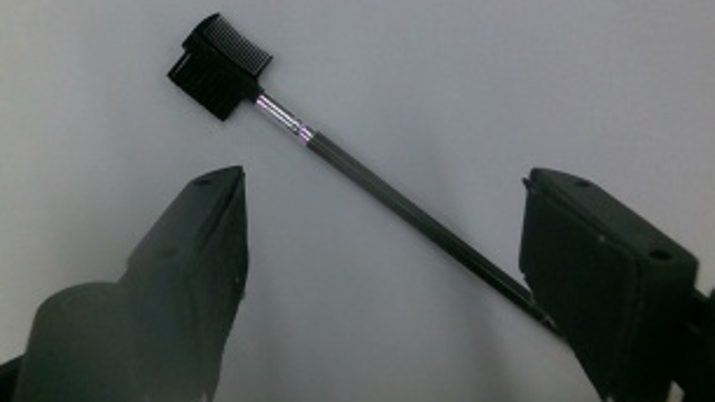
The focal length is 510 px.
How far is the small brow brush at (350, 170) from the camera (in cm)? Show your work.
Real size ≈ 14.3 cm
Opposite edges: (185, 40), (554, 331)
Size in the image = sqrt((554 - 185)^2 + (331 - 40)^2) = 470 px
Depth = focal length * real size / size in the image = 510 * 14.3 / 470 = 15.5 cm
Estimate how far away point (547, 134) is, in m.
0.15
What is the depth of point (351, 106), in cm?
15.6
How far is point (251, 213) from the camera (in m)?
0.16
